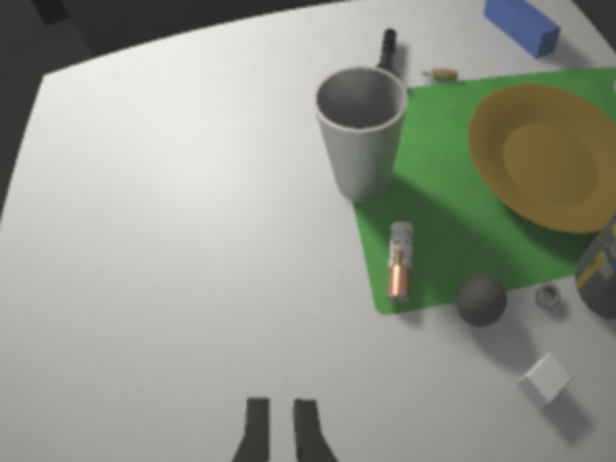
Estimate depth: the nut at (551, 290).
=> 348 millimeters
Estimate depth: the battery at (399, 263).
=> 362 millimeters
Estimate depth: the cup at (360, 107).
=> 385 millimeters
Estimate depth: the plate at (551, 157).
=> 413 millimeters
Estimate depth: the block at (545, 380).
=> 294 millimeters
